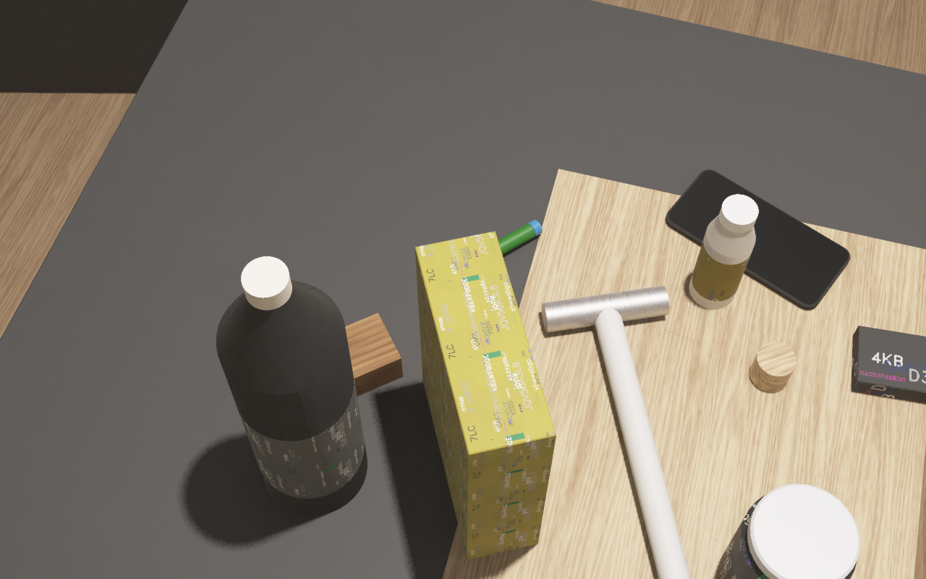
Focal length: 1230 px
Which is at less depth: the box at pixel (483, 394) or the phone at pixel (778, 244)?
The box
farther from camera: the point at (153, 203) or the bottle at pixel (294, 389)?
The point at (153, 203)
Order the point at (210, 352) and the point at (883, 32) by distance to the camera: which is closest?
The point at (210, 352)
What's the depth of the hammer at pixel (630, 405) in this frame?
1038 mm
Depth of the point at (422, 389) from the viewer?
1076 mm
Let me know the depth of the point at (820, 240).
1142 mm
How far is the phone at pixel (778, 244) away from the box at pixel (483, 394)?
433 mm
